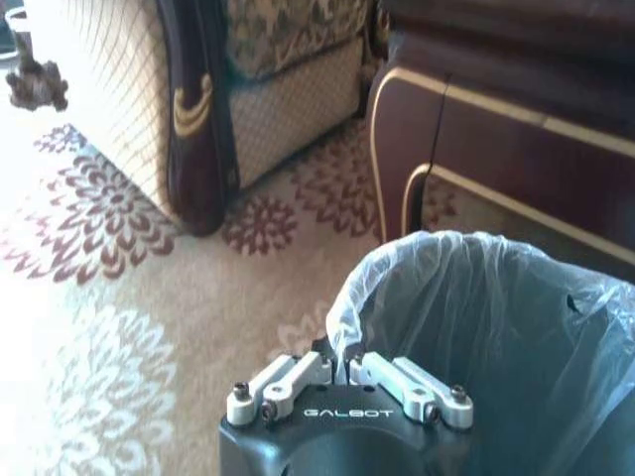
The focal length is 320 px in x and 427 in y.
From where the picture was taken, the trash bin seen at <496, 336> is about 28 centimeters away.
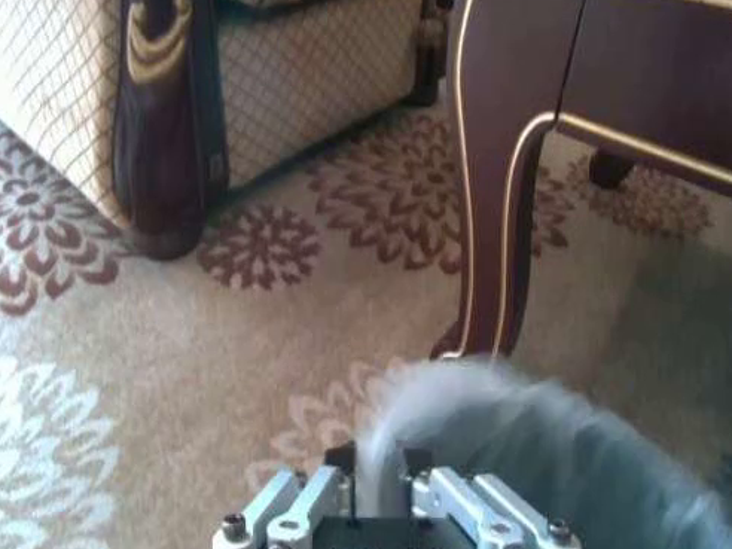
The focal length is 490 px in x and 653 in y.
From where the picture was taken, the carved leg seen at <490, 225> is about 55 centimeters away.
